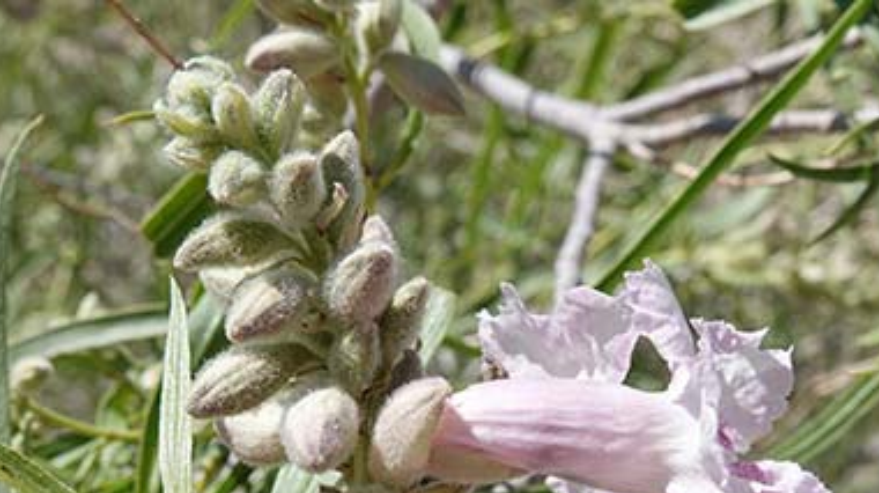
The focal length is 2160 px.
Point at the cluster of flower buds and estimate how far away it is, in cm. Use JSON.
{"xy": [306, 304], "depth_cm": 16.5}
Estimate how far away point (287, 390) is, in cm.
16.8
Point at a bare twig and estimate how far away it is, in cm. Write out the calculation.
Location: (581, 216)
Endpoints: (560, 297), (604, 142)
Apparent span = sqrt((604 - 560)^2 + (297 - 142)^2) = 161 px
Physical span: about 1.8 cm
Distance from the camera = focal length * physical span / apparent span = 2160 * 1.8 / 161 = 24.1 cm
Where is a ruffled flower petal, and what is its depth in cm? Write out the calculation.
Location: (560, 336)
Endpoints: (479, 336), (634, 339)
Apparent span = sqrt((634 - 479)^2 + (339 - 336)^2) = 155 px
Physical span: about 1.2 cm
Distance from the camera = focal length * physical span / apparent span = 2160 * 1.2 / 155 = 16.7 cm
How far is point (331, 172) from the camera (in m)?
0.169
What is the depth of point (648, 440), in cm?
17.0
